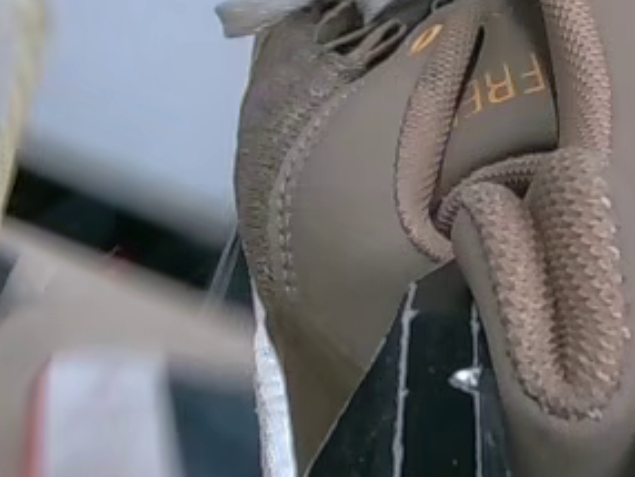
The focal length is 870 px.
Operator: Estimate the camera's range to the large tan shoe @ (491, 187). Report lengths in m.
Robot: 0.084
Operator: Determine whether the surface at (325, 251) is positioned at a distance of less than 0.2m from the camera.
Robot: Yes.
Operator: is the surface at (316, 404) closer than 0.08m to the camera
Robot: No.
Operator: How far does the surface at (249, 240) lie from the point of view of this shot in m?
Robot: 0.123
Operator: Depth estimate for the surface at (533, 225), please. Report lengths in m.
Robot: 0.077
Operator: the camera and the surface at (520, 158) more than 0.05m apart?
Robot: Yes.
Operator: Order the surface at (238, 7) and the surface at (442, 214) by distance to the camera: which is closest?
Robot: surface at (442, 214)
Operator: Next, the distance between the large tan shoe @ (491, 187) and the surface at (325, 251). Report lengths in m.
Robot: 0.029
